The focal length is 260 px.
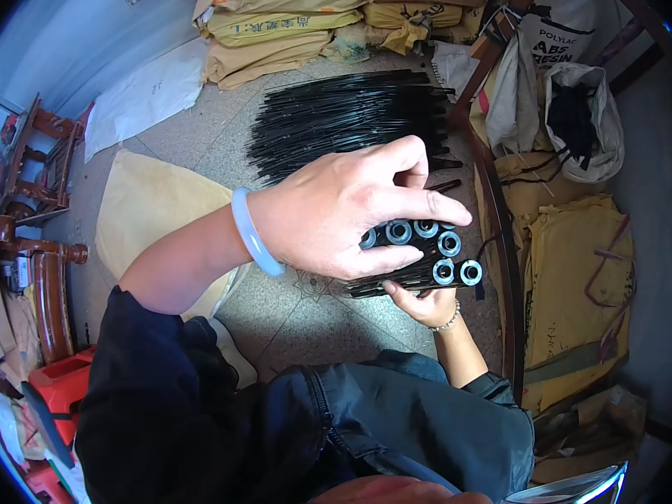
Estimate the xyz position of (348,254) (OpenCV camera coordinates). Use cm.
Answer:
(0.8, 0.1, 15.8)

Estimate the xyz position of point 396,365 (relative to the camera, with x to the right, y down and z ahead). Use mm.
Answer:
(81, 153, 318)

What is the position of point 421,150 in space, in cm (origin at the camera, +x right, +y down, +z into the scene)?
(5.6, -6.7, 15.5)

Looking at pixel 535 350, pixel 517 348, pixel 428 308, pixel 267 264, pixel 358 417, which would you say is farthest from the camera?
pixel 535 350

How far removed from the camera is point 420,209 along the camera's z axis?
0.147 meters

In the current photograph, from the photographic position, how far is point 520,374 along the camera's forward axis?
0.540 metres

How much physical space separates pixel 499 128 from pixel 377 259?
59.0 cm

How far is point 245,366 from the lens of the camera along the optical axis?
0.661m

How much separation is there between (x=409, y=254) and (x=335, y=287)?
21.59 inches

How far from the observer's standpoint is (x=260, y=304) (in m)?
0.721

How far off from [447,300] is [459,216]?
14.4cm

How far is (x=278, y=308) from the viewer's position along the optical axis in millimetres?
716

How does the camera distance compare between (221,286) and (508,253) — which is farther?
(221,286)

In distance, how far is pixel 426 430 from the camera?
0.660 ft

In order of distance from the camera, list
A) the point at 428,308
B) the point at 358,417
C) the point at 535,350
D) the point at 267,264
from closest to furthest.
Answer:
the point at 267,264, the point at 358,417, the point at 428,308, the point at 535,350

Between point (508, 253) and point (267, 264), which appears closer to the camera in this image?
point (267, 264)

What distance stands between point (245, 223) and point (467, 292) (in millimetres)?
720

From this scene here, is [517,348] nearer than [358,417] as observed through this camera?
No

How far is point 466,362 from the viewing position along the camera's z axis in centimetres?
30.4

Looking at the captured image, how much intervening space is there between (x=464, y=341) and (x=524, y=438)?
0.528 ft

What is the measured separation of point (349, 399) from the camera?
24.4 cm

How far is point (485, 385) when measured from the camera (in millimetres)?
294

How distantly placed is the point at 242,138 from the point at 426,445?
0.928 m
